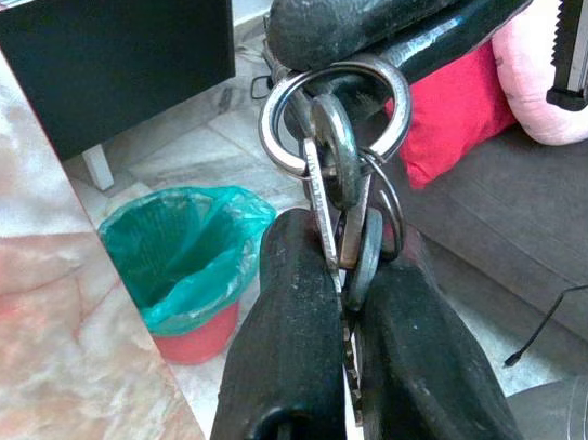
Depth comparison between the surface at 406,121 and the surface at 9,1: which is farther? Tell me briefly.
The surface at 9,1.

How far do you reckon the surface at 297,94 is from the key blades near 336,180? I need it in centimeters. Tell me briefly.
Best guess: 2.3 cm.

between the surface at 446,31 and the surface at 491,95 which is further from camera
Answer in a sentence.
The surface at 491,95 is further.

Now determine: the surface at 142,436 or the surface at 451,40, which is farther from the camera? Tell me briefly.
The surface at 142,436, by depth.

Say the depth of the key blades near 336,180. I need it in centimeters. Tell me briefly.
Looks like 7.2 cm.

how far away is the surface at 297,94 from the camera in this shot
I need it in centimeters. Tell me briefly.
Roughly 8.6 cm.

